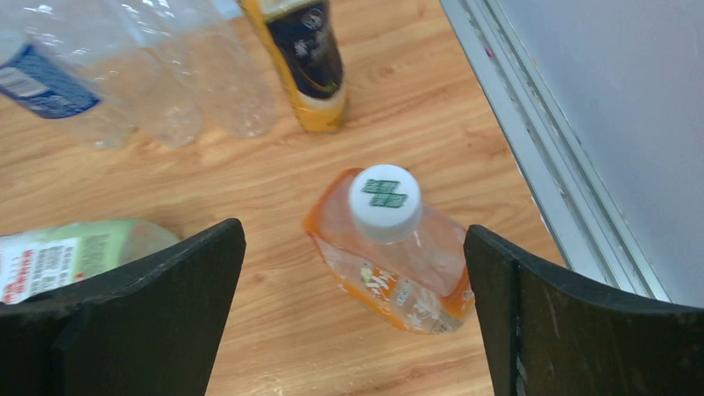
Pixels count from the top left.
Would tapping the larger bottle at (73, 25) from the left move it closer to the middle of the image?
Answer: Yes.
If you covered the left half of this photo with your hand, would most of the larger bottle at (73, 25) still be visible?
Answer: No.
